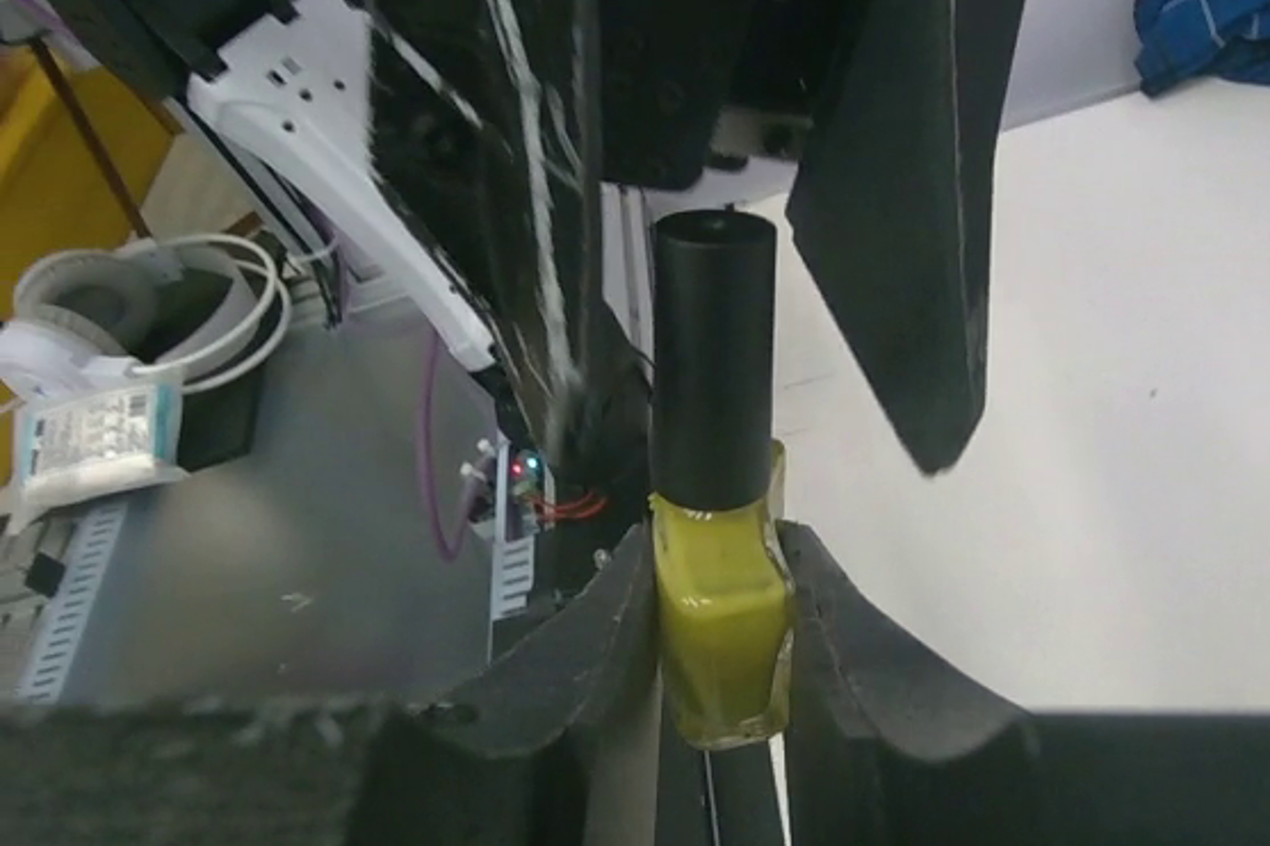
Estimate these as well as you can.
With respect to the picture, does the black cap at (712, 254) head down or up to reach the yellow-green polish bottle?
down

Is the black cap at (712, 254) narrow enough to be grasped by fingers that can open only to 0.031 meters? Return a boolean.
true

